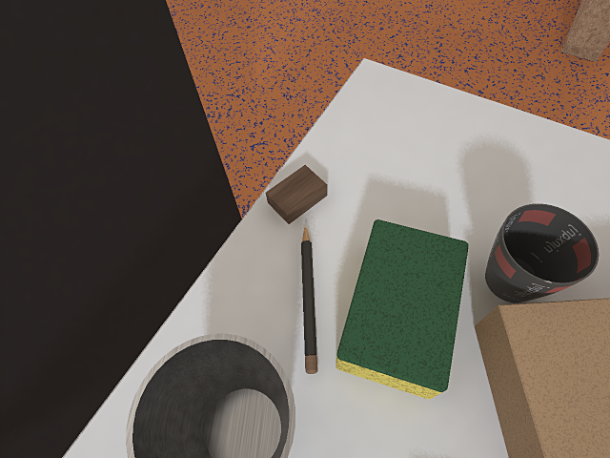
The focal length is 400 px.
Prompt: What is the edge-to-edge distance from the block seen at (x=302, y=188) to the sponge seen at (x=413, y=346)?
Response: 2.3 inches

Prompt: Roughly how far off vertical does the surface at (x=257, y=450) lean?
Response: 90°

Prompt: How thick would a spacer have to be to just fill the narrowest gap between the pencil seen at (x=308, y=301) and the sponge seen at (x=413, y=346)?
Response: 0.5 inches

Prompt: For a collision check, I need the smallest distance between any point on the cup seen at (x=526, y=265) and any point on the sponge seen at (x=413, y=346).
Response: 0.6 inches

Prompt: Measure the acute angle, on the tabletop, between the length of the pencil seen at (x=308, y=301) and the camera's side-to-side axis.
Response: 88°

